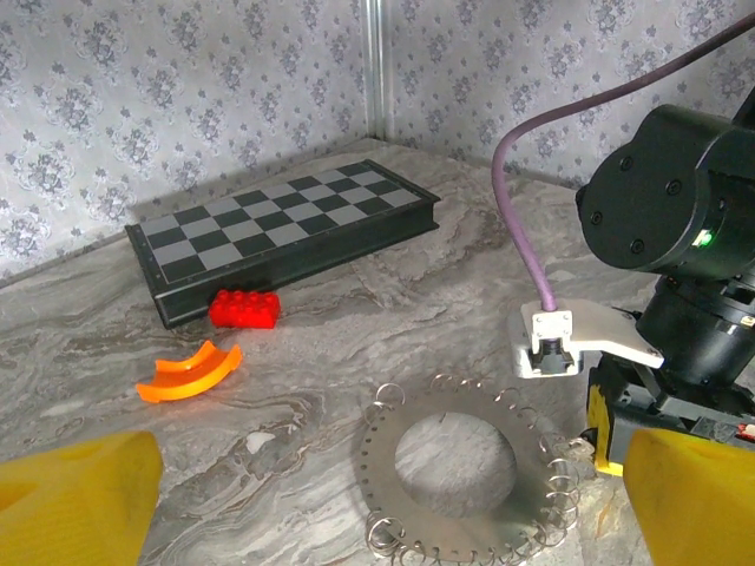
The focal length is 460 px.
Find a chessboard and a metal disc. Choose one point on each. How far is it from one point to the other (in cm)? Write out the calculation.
Chessboard: at (266, 238), depth ≈ 53.0 cm
Metal disc: at (493, 531), depth ≈ 29.5 cm
Offset in the image plane ≈ 29.4 cm
Depth offset = 53.0 - 29.5 = 23.5 cm
Total distance = sqrt(offset in the image plane^2 + depth offset^2) = sqrt(29.4^2 + 23.5^2) = 37.6 cm
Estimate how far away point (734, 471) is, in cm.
7.1
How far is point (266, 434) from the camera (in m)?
0.363
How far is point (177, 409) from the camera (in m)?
0.386
